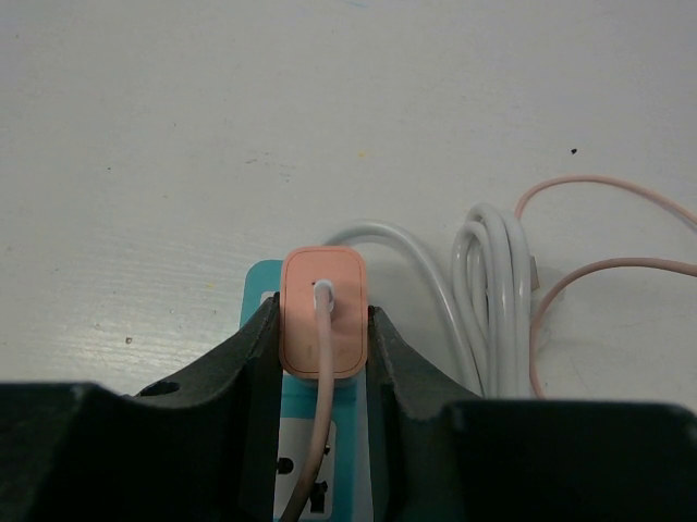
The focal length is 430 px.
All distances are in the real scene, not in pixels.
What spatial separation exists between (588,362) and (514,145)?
0.126 metres

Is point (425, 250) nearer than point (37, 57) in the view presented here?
Yes

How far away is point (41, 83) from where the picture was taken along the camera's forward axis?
0.242 metres

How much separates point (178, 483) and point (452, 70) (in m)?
0.272

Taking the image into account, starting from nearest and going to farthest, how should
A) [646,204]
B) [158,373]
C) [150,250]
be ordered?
[158,373] < [150,250] < [646,204]

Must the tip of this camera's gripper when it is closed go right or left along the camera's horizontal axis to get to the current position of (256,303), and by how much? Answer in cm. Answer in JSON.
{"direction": "left", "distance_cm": 3.1}

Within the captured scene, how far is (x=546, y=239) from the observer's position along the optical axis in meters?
0.226

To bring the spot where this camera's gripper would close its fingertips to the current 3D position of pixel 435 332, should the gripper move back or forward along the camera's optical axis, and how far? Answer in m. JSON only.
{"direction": "forward", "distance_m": 0.054}

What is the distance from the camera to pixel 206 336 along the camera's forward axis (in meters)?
0.197

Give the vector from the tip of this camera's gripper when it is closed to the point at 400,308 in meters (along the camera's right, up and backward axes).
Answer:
(0.032, -0.004, -0.058)

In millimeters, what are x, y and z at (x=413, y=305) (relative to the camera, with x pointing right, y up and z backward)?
(32, -20, -208)

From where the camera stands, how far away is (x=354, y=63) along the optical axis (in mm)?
261

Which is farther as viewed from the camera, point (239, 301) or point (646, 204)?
point (646, 204)

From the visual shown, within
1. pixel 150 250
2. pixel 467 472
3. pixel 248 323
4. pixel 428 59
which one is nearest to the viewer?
pixel 467 472

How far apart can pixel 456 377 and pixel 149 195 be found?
0.179 metres

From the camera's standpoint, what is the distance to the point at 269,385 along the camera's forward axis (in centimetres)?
9.2

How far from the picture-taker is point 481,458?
31mm

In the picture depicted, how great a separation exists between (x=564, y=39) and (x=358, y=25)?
137 mm

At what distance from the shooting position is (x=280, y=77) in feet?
0.832

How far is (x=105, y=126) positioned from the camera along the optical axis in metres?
0.234

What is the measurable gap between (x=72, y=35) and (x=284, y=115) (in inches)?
5.59

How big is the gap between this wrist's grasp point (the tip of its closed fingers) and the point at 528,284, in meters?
0.082

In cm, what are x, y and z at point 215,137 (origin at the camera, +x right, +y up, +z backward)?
(-7.3, 7.0, -23.6)

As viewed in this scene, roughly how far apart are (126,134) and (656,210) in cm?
29.8

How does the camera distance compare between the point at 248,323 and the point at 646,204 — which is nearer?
the point at 248,323

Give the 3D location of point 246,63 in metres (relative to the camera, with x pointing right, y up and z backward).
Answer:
(-0.061, 0.121, -0.256)

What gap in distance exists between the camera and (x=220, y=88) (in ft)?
0.813
